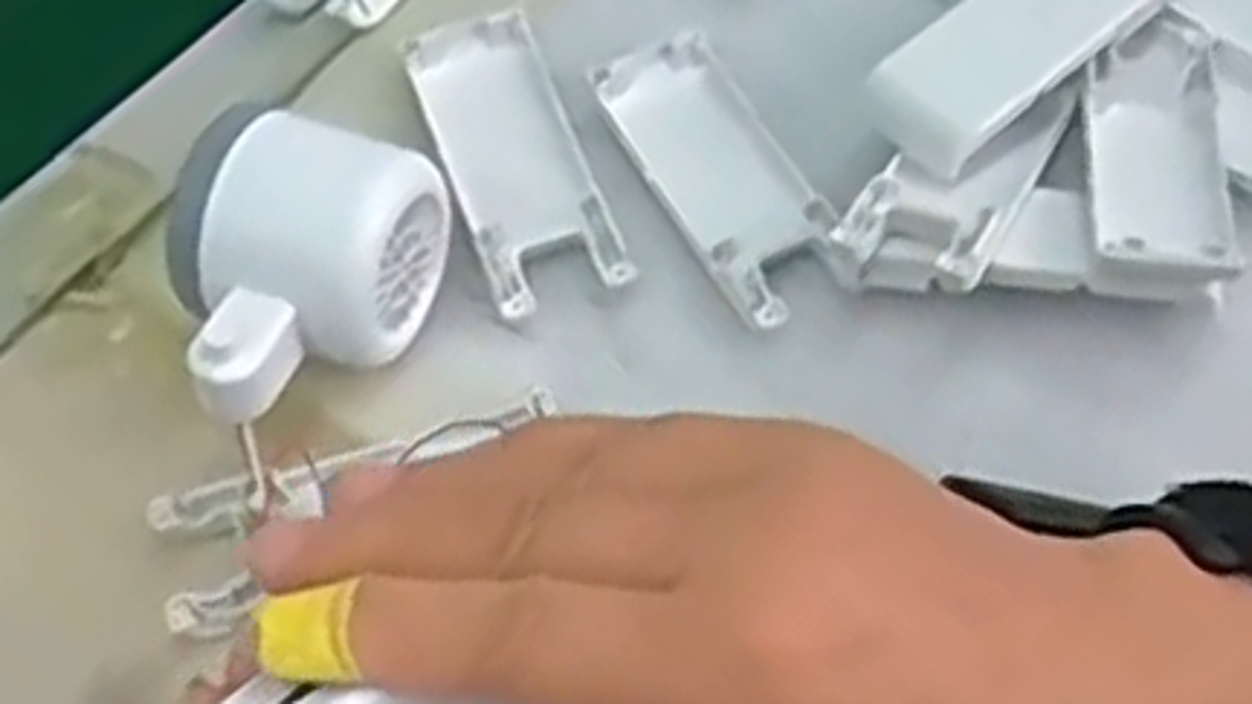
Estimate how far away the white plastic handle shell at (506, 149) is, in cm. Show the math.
Endpoints: (428, 33), (534, 312)
True size ≈ 8.7 cm
Apparent size = sqrt((534 - 428)^2 + (312 - 33)^2) = 298 px
Focal length ≈ 1670 px
Depth = focal length * true size / apparent size = 1670 * 8.7 / 298 = 48.8 cm
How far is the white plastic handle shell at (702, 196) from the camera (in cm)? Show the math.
Endpoints: (603, 68), (786, 321)
True size ≈ 9.1 cm
Apparent size = sqrt((786 - 603)^2 + (321 - 68)^2) = 312 px
Depth = focal length * true size / apparent size = 1670 * 9.1 / 312 = 48.7 cm
